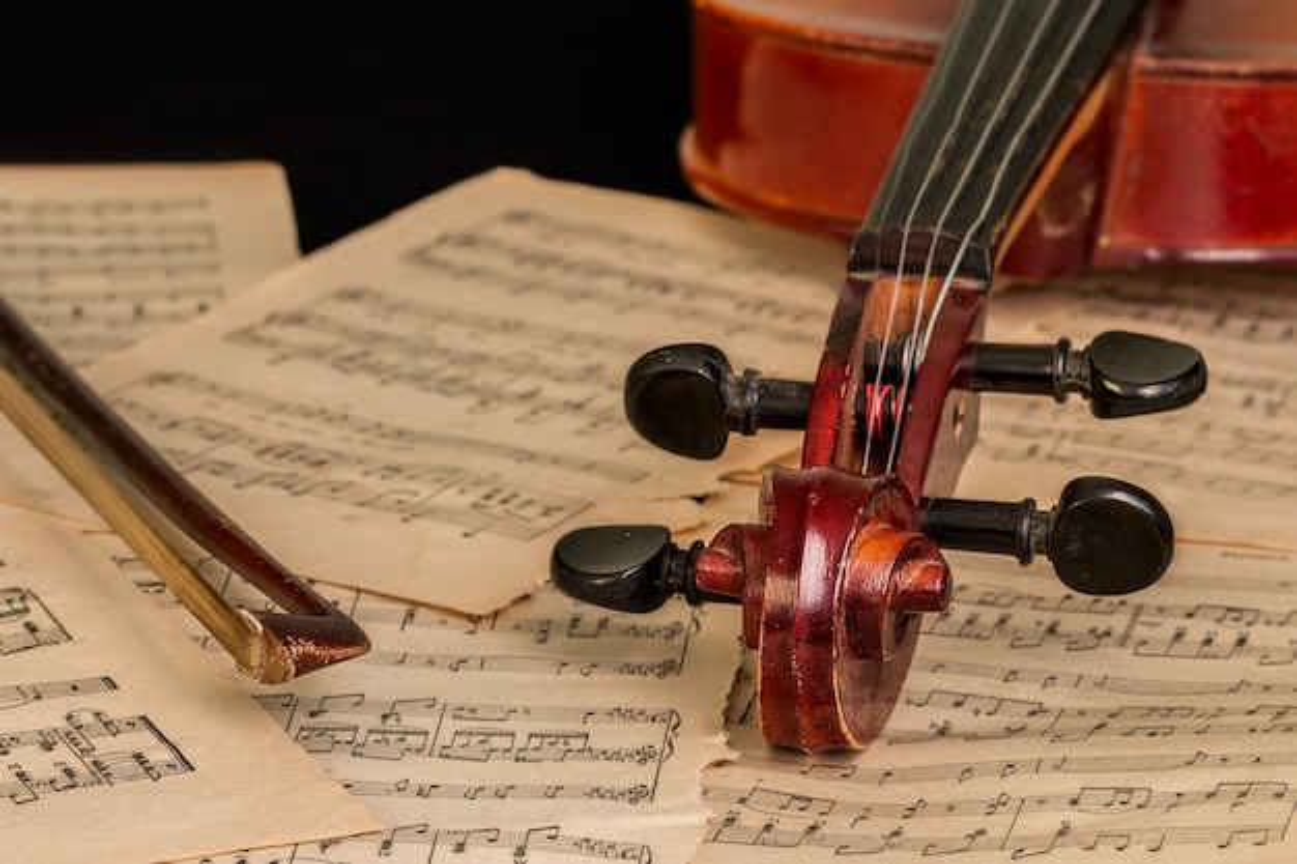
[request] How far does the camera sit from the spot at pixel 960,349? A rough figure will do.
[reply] About 58 cm
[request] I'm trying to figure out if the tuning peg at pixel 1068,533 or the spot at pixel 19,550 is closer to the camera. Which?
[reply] The tuning peg at pixel 1068,533
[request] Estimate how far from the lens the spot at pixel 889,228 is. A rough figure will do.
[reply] About 62 cm
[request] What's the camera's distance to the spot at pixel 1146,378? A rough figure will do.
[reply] About 55 cm
